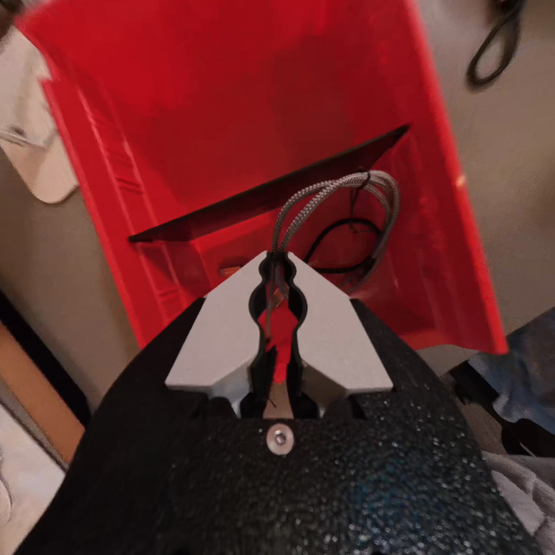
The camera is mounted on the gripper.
Comparing pixel x=441, y=303 and the red bin at x=240, y=120, the more distant object is the red bin at x=240, y=120.
In camera coordinates, pixel x=313, y=315 has a depth of 9 cm.
The Euclidean distance from the red bin at x=240, y=120 to pixel x=546, y=61 measures 26 cm.
Pixel x=546, y=61 lies at roughly 19 cm from the camera.
Straight-line distance, pixel x=455, y=440 to pixel x=135, y=280: 19 cm.
Seen from the camera, pixel x=135, y=280 lies at a depth of 17 cm.
